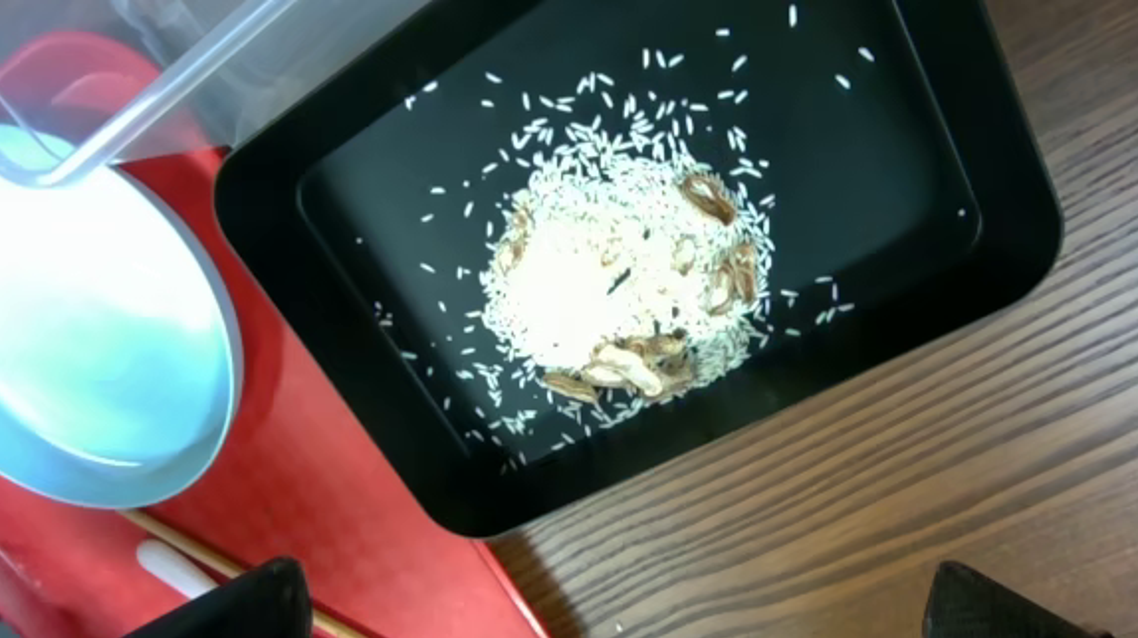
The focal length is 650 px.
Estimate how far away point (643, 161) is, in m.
0.257
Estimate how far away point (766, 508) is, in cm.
30.9
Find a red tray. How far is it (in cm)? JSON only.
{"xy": [298, 496], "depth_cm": 33.5}
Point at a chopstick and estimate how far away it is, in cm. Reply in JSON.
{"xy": [197, 551], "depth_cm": 34.9}
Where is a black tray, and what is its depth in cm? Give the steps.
Pixel: (914, 214)
Endpoints: (305, 340), (992, 35)
Size in pixels = sqrt((992 - 305)^2 + (340 - 35)^2) = 752 px
Physical size: about 27.0 cm
Depth = focal length * physical size / size in pixels = 650 * 27.0 / 752 = 23.3 cm
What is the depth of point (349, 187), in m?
0.275
